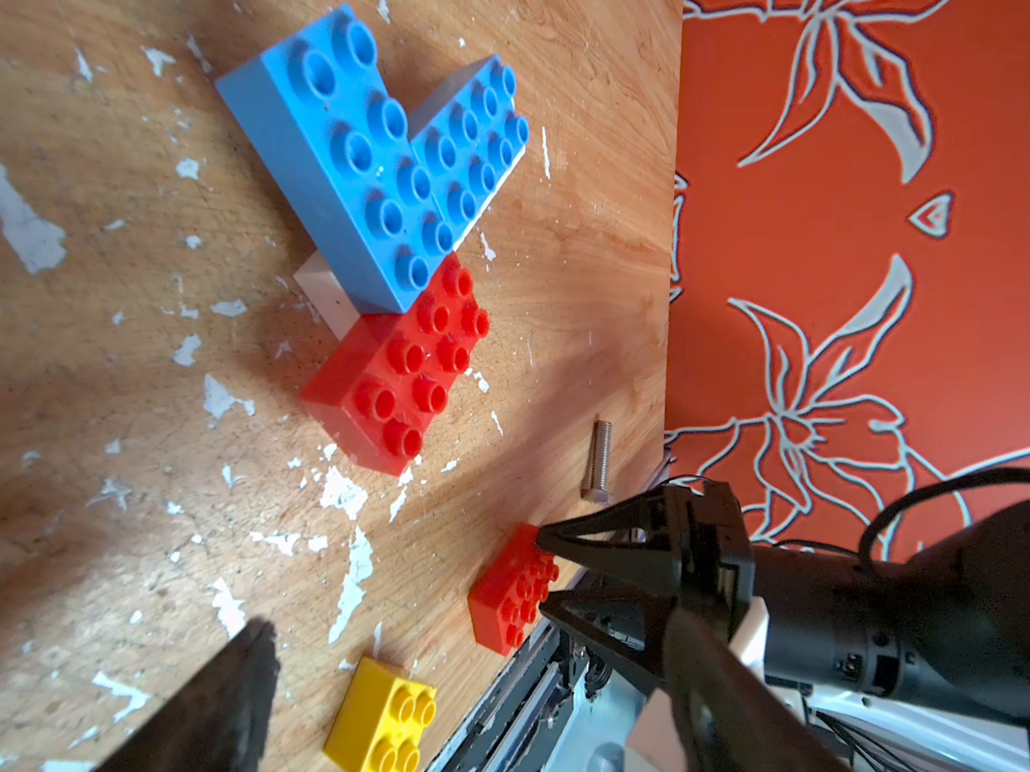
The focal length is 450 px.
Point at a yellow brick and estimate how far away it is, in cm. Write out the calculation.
Location: (387, 709)
Edges: (339, 710), (419, 742)
Size in pixels = √((419 - 339)² + (742 - 710)²) = 86 px
Physical size ≈ 3.4 cm
Distance from the camera = focal length · physical size / size in pixels = 450 · 3.4 / 86 = 17.8 cm
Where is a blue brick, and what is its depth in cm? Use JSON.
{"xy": [321, 118], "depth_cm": 10.1}
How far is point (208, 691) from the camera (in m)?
0.07
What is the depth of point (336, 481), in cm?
16.0
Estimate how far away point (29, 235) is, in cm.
9.1
